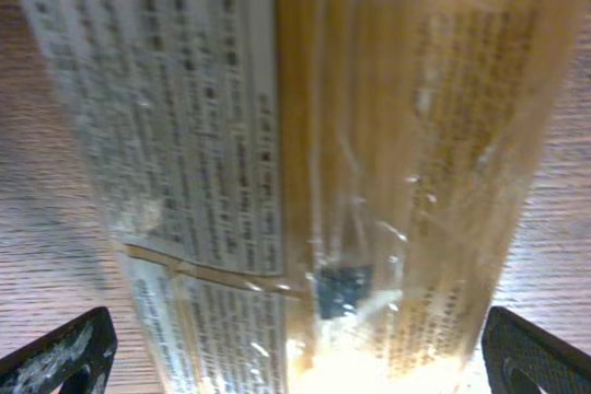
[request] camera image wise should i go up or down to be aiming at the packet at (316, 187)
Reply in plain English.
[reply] Direction: up.
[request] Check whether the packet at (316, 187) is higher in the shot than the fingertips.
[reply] Yes.
